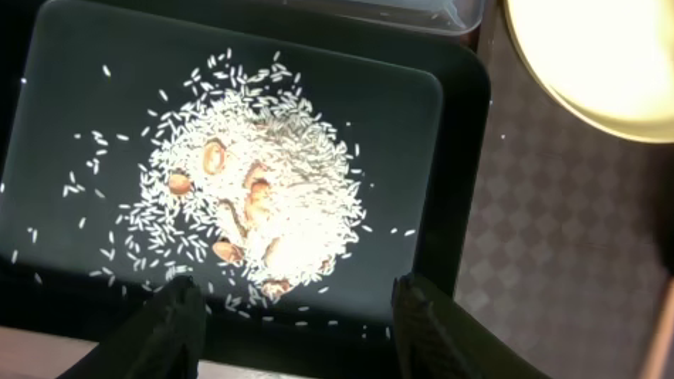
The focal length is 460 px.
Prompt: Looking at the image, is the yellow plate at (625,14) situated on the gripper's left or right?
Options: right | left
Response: right

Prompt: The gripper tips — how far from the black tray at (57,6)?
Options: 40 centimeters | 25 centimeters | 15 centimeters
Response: 25 centimeters

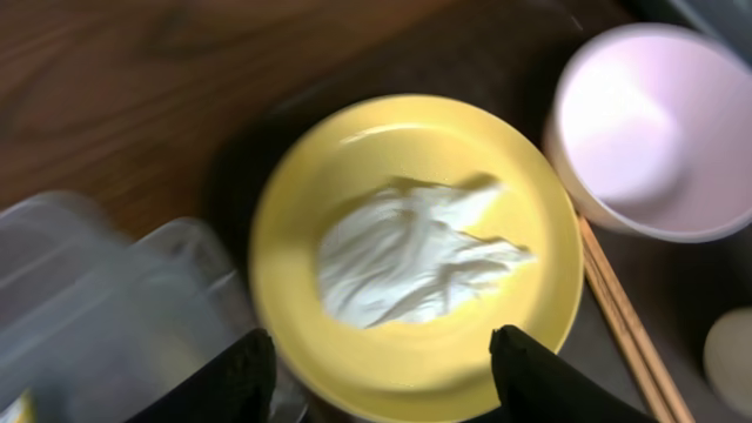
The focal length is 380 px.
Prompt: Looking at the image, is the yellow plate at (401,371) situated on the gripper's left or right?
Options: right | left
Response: right

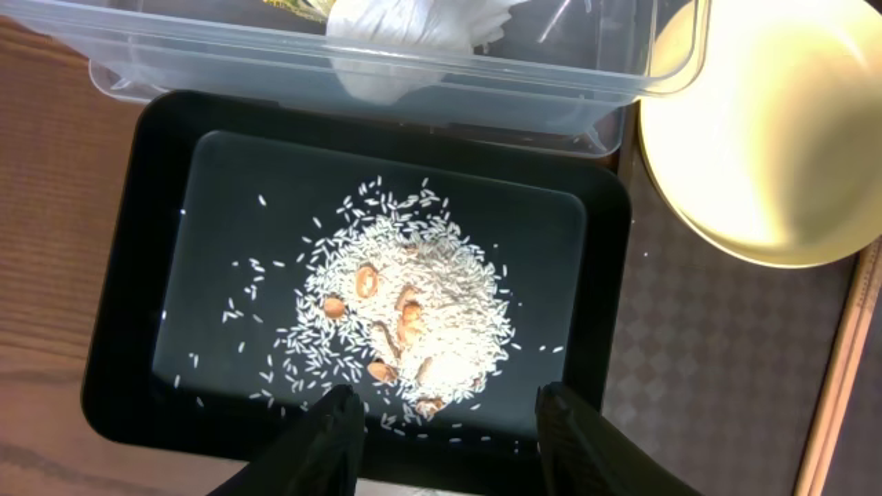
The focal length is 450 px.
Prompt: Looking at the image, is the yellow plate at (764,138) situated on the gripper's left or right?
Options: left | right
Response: right

